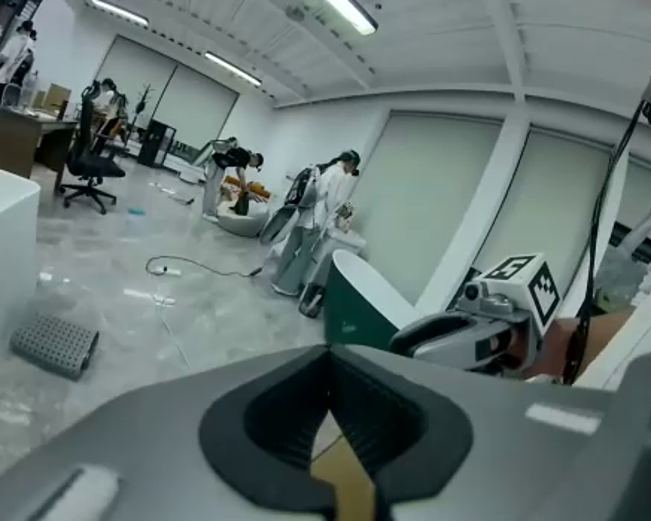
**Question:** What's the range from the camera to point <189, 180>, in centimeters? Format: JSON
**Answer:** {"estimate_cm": 480.9}

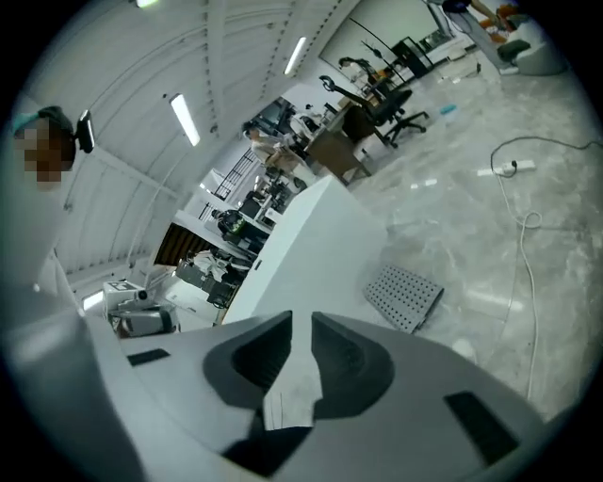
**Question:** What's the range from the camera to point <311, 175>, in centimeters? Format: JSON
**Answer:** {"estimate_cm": 182.7}

